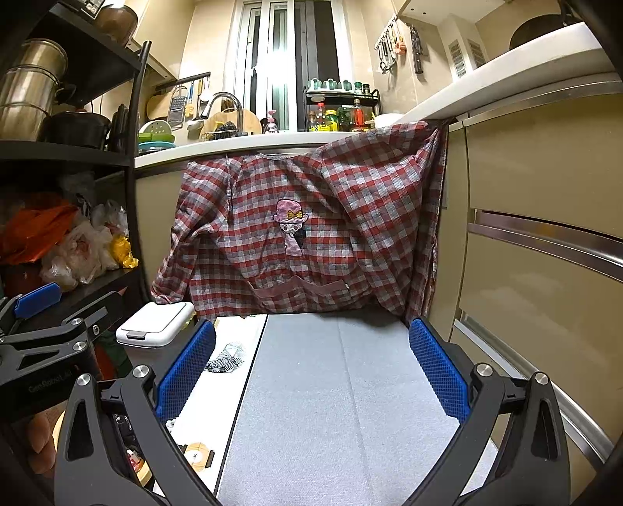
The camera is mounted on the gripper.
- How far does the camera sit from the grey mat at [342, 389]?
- about 38.4 cm
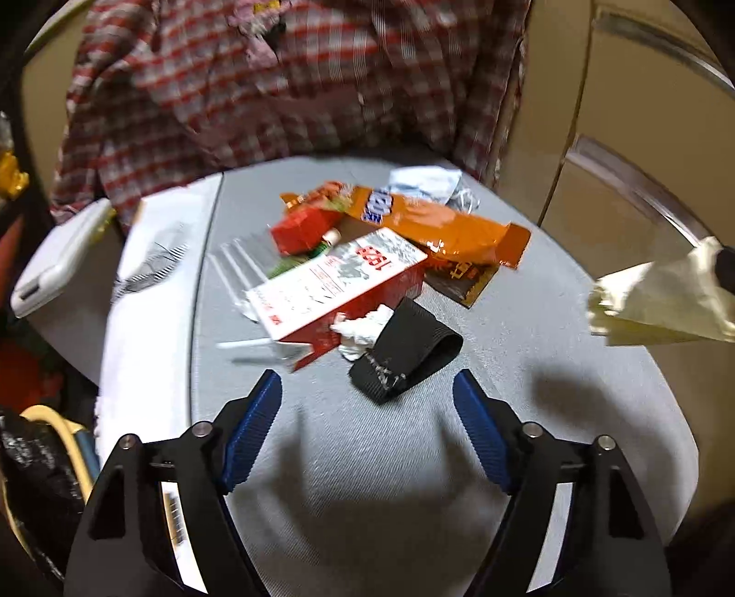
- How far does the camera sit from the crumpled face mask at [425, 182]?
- about 30.2 cm
